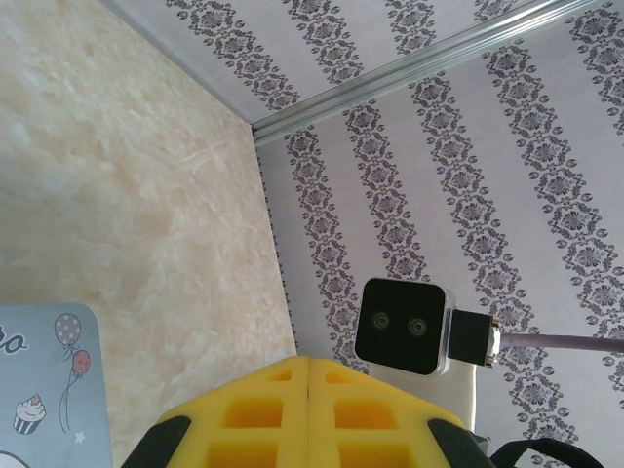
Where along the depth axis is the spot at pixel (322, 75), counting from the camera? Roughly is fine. 71cm or so.
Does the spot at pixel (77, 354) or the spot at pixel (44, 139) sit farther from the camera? The spot at pixel (44, 139) is deeper.
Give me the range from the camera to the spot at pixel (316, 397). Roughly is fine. Roughly 7cm from the viewpoint.
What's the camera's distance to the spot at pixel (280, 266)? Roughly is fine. About 77cm.
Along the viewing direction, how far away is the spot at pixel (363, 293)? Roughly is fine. It's roughly 20cm from the lens.
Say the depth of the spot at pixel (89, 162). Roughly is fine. Looks like 35cm.
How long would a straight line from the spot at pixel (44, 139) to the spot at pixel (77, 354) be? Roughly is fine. Looks like 20cm.
